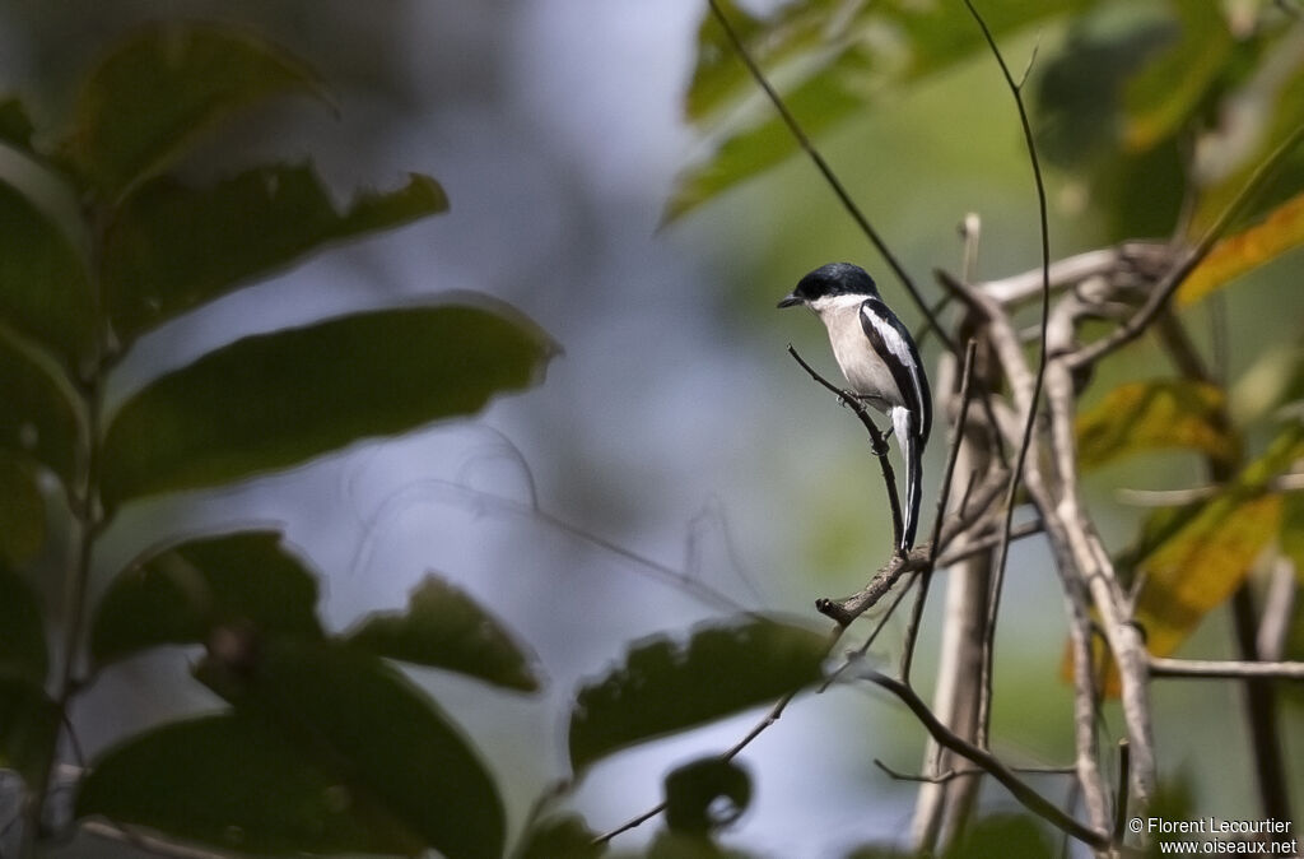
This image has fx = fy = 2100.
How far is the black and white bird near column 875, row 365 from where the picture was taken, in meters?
0.824 meters
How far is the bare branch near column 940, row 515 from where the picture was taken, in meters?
0.787 meters
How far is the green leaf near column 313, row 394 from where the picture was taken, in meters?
0.847 meters
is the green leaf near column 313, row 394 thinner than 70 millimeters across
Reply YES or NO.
YES
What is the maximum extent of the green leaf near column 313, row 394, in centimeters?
18.1 centimeters
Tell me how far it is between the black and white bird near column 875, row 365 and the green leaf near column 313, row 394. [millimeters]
226 millimeters
